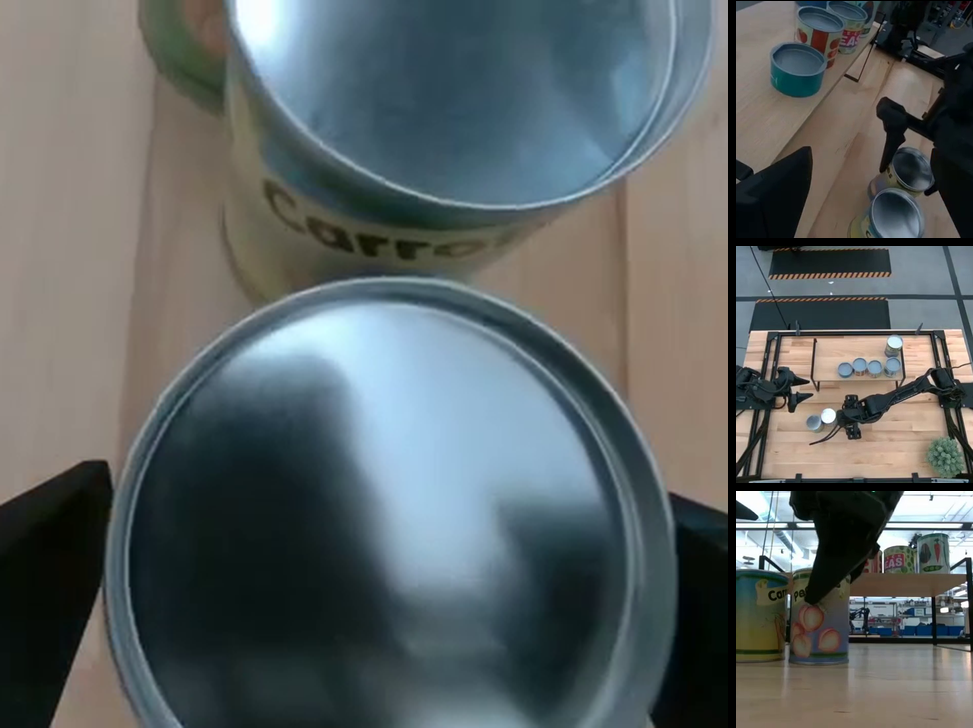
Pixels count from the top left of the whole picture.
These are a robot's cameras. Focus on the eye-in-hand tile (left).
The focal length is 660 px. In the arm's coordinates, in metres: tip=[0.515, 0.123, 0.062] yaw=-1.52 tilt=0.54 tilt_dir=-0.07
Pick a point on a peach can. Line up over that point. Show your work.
Peach can: at (388, 551)
Going straight down, the gripper lands at: (347, 484)
Gap right in the image: about 0.000 m
Gap up in the image: about -0.008 m
Image right, in the arm's axes = (cos(yaw), sin(yaw)) = (cos(-1.52), sin(-1.52)) = (0.051, -0.999)
Image up, in the arm's axes = (-sin(yaw), cos(yaw)) = (0.999, 0.051)
Move = gap right * image right + gap up * image up = 0.000 * (0.051, -0.999) + (-0.008) * (0.999, 0.051) = (-0.008, 0.000) m
New position = tip + move = (0.515, 0.123) + (-0.008, 0.000) = (0.507, 0.123) m
Length of the move = sqrt((-0.008)^2 + 0.000^2) = 0.008 m
Lined up before the move (within 0.02 m)? 0.008 < 0.02, so yes
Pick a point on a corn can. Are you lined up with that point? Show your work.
Corn can: at (451, 123)
Going straight down, the gripper lands at: (347, 484)
Gap right in the image: about 0.009 m
Gap up in the image: about 0.047 m
Image right, in the arm's axes = (cos(yaw), sin(yaw)) = (cos(-1.52), sin(-1.52)) = (0.051, -0.999)
Image up, in the arm's axes = (-sin(yaw), cos(yaw)) = (0.999, 0.051)
Move = gap right * image right + gap up * image up = 0.009 * (0.051, -0.999) + 0.047 * (0.999, 0.051) = (0.047, -0.007) m
New position = tip + move = (0.515, 0.123) + (0.047, -0.007) = (0.562, 0.116) m
Length of the move = sqrt(0.047^2 + (-0.007)^2) = 0.048 m
Lined up (within 0.02 m)? 0.048 >= 0.02, so no
